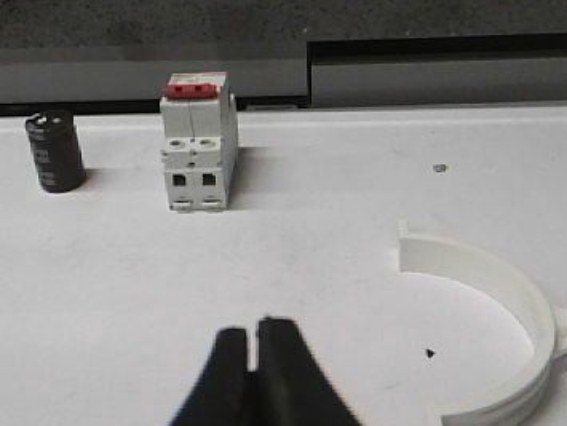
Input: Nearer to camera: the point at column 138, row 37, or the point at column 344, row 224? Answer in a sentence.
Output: Of the point at column 138, row 37 and the point at column 344, row 224, the shallower in depth is the point at column 344, row 224.
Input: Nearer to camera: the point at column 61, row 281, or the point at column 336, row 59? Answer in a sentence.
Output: Of the point at column 61, row 281 and the point at column 336, row 59, the shallower in depth is the point at column 61, row 281.
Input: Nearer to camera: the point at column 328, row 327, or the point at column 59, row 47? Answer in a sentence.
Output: Of the point at column 328, row 327 and the point at column 59, row 47, the shallower in depth is the point at column 328, row 327.
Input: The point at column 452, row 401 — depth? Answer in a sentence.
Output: In camera coordinates, the point at column 452, row 401 has a depth of 13.4 in.
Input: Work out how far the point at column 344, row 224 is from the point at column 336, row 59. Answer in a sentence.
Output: The vector from the point at column 344, row 224 to the point at column 336, row 59 has a length of 6.5 in.
